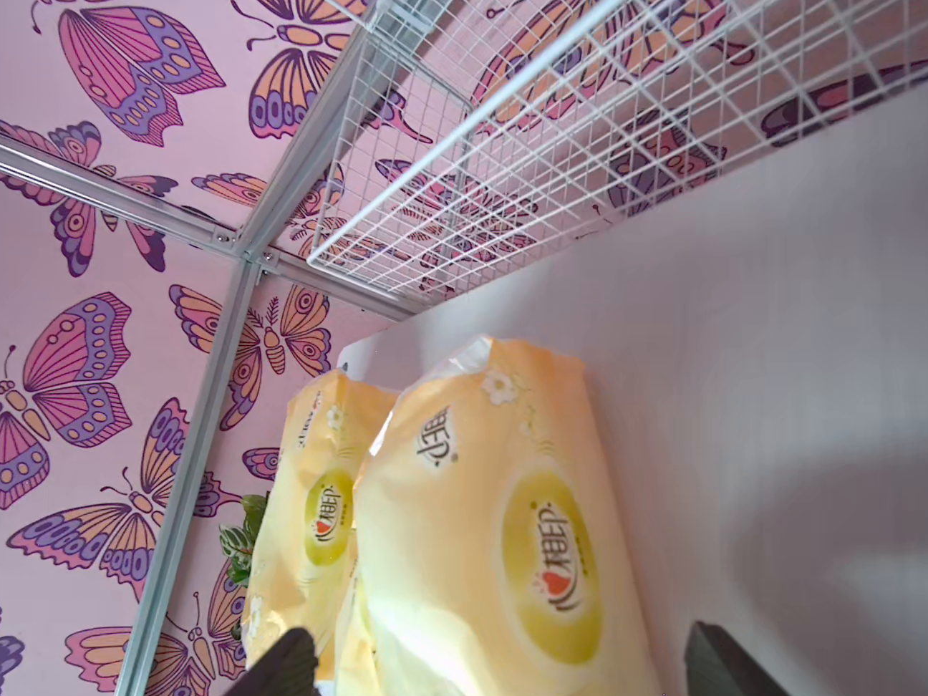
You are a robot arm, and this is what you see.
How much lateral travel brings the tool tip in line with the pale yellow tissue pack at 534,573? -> 0.007 m right
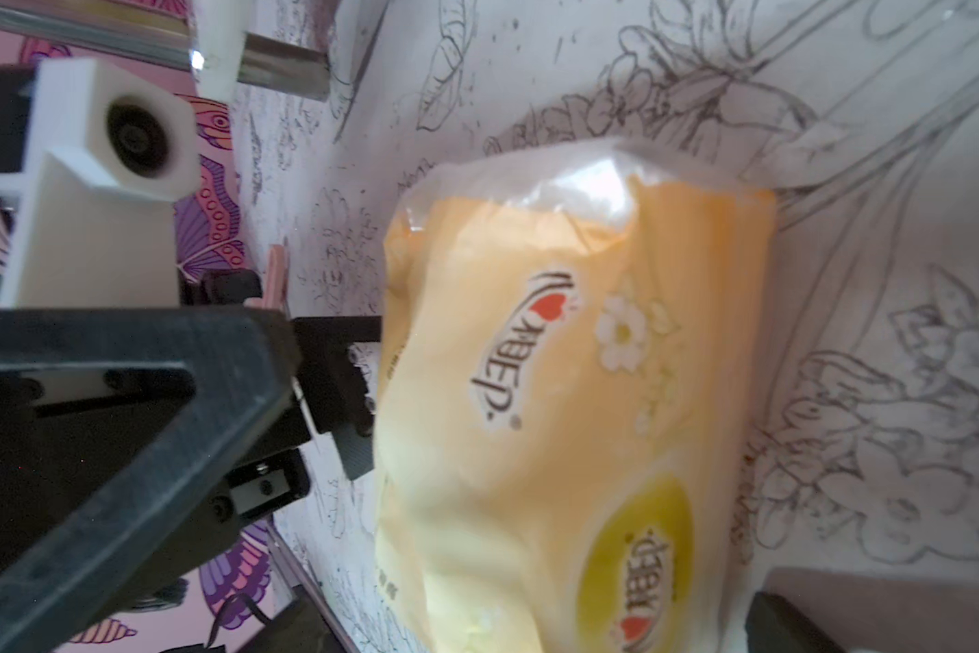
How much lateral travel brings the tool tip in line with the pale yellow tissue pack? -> 0.006 m right
